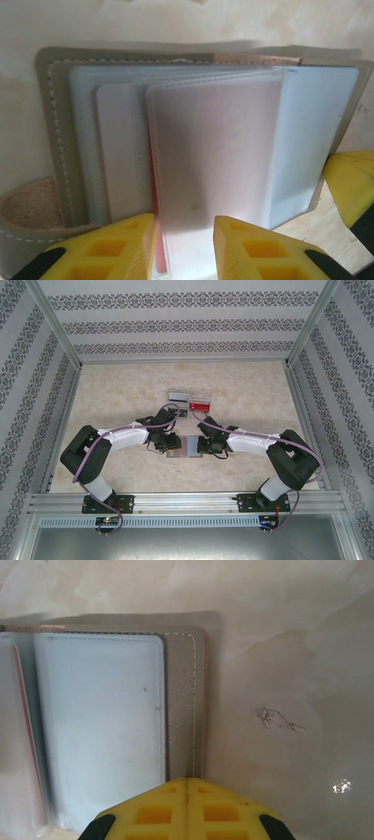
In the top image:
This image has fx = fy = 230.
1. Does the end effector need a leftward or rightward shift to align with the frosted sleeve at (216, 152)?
right
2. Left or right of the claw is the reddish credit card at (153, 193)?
left
